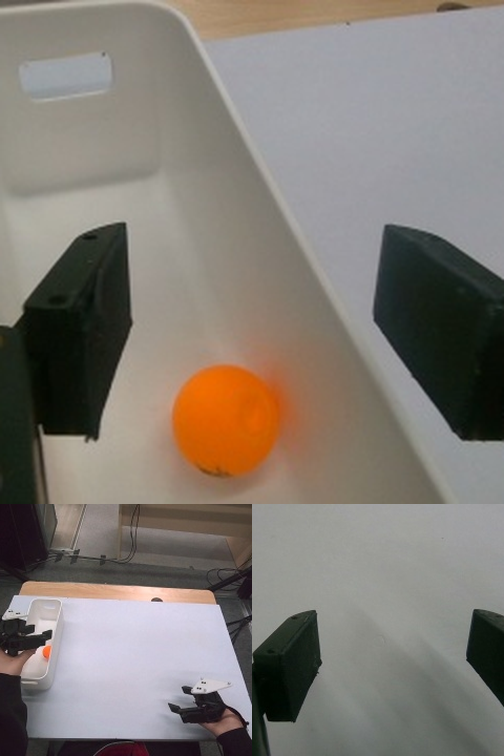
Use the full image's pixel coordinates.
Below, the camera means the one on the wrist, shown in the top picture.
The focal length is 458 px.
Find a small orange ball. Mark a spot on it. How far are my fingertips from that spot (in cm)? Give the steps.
Where the fingertips would meet: at (248, 260), depth ~ 11.2 cm
Small orange ball: at (225, 420), depth ~ 17.8 cm
Forward = object depth - fingertip depth = 17.8 - 11.2 = 6.6 cm
Right of the fingertips ~ -0.3 cm
Down from the fingertips ~ 6.4 cm
Total distance = sqrt(forward**2 + right**2 + down**2) = sqrt(6.6**2 + (-0.3)**2 + 6.4**2) = 9.2 cm
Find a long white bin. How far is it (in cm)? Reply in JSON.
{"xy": [80, 137], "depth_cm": 23.4}
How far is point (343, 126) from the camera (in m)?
0.314
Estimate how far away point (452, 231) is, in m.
0.273
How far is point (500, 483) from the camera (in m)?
0.200
